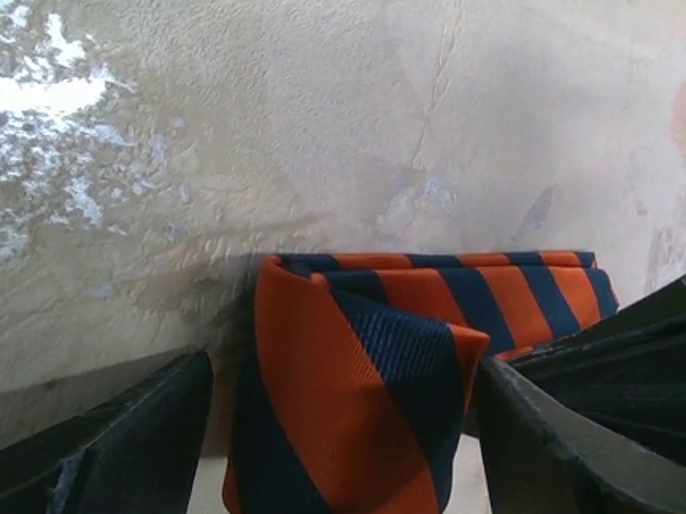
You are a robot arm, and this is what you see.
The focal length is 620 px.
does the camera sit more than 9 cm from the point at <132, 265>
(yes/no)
yes

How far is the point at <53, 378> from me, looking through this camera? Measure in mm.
Somewhere near 129 mm.

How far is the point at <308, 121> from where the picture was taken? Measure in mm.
Depth: 170 mm.

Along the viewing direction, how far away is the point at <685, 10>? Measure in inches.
It's roughly 14.9 in from the lens.

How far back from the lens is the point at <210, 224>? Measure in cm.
15.2 cm, roughly.

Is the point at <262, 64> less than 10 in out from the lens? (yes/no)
yes

